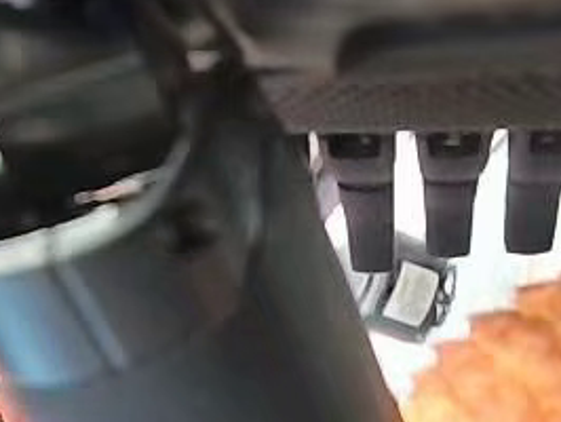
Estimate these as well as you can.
The estimated depth of the surface at (180, 216) from the camera is 51 millimeters.
Measured from the camera, the surface at (207, 45) is 59 millimeters away.
The range from the camera to the surface at (355, 307) is 66 millimeters.
The depth at the surface at (507, 117) is 75 millimeters.
Measured from the camera, the surface at (376, 96) is 70 millimeters away.
